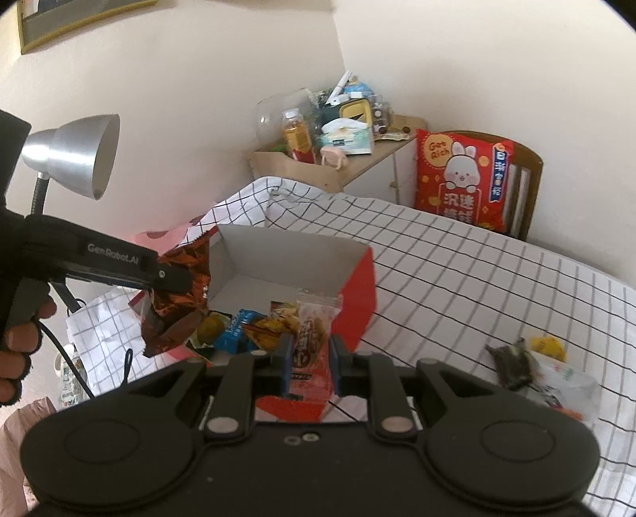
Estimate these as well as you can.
[request] What distance separates the point at [557, 374] from the camera?
[reply] 20.1 cm
[request] How far does the camera sit from the point at [542, 118]?
[reply] 66.4 cm
[request] how much deeper in the frame is the point at [160, 310] than the point at [341, 506]
[reply] 16.5 cm
[request] How much more remote from the camera is the point at [324, 49] than the point at [218, 342]?
[reply] 54.6 cm
[request] How much distance separates the camera from the point at [365, 262]?
[reply] 34.6 cm
